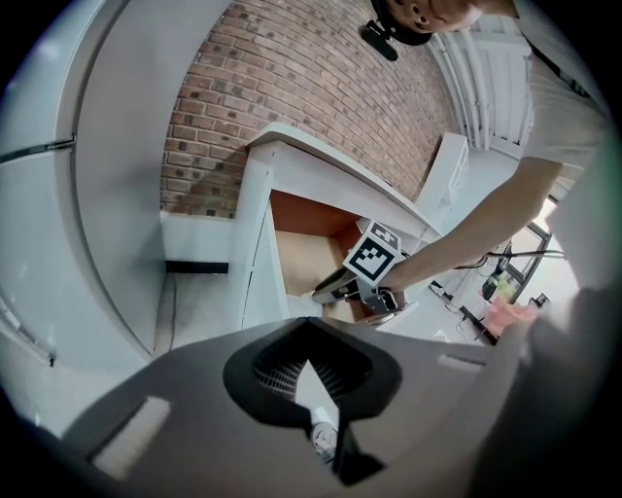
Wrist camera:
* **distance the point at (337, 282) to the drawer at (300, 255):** 14.2 centimetres
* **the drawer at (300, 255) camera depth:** 38.5 centimetres
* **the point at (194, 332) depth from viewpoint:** 54.9 centimetres
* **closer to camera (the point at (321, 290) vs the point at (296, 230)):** the point at (321, 290)
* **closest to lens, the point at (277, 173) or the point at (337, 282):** the point at (277, 173)
